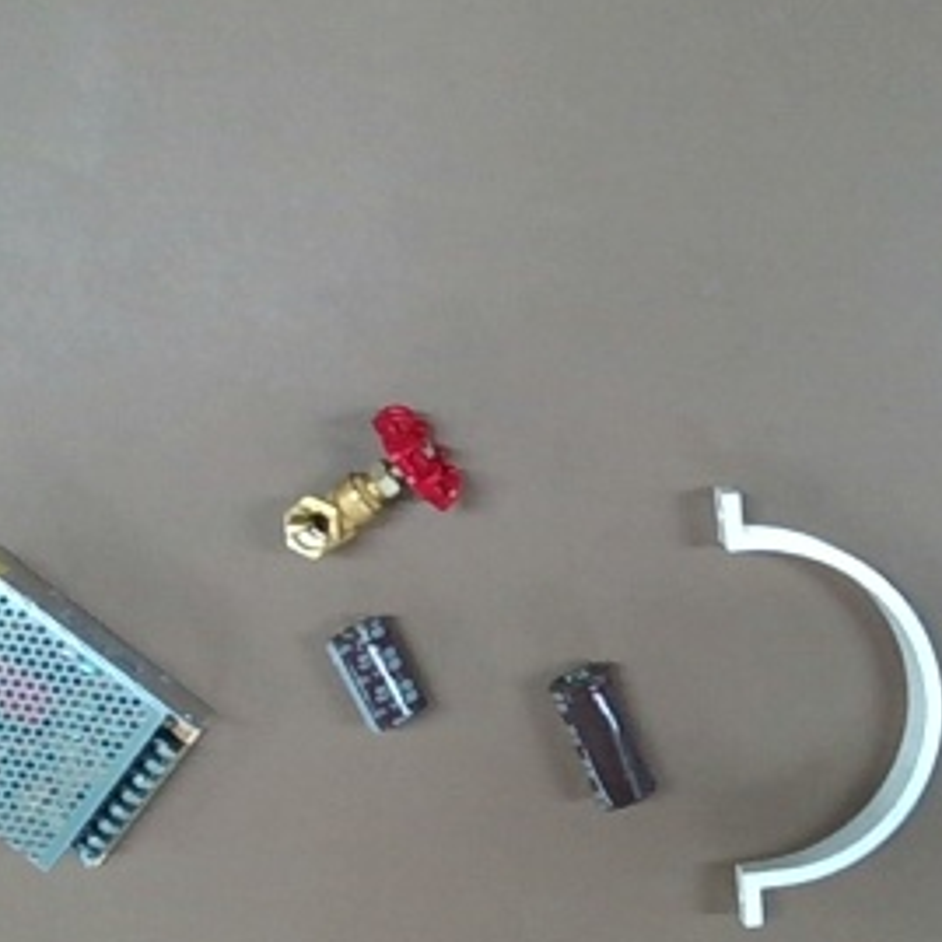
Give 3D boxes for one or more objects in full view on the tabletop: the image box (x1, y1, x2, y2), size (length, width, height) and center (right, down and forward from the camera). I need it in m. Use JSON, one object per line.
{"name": "brass valve with red handle", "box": [284, 406, 462, 560], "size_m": [0.076, 0.047, 0.046], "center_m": [-0.045, 0.009, 0.597]}

